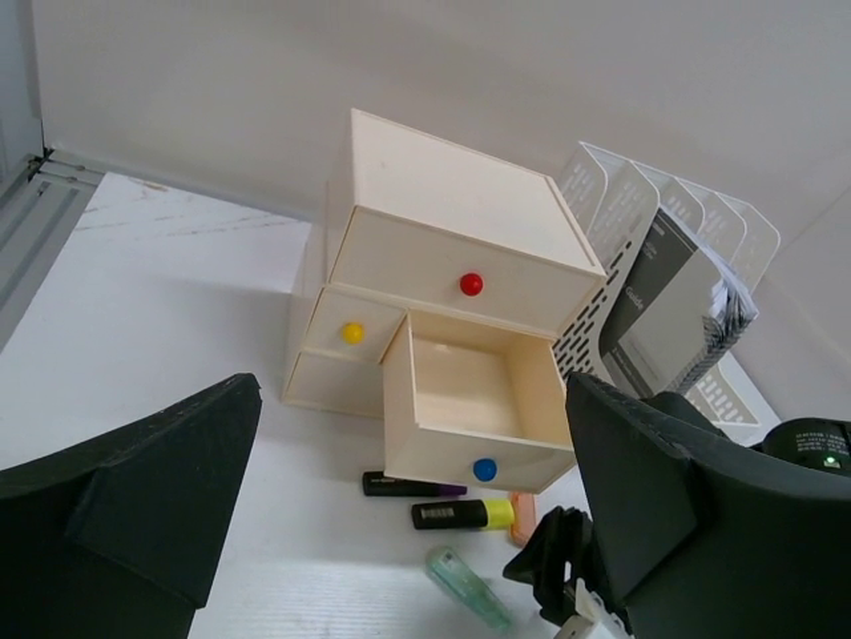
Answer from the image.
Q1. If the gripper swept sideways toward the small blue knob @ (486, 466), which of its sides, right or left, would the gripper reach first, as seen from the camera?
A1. left

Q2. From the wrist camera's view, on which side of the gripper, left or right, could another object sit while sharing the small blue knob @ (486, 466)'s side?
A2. right

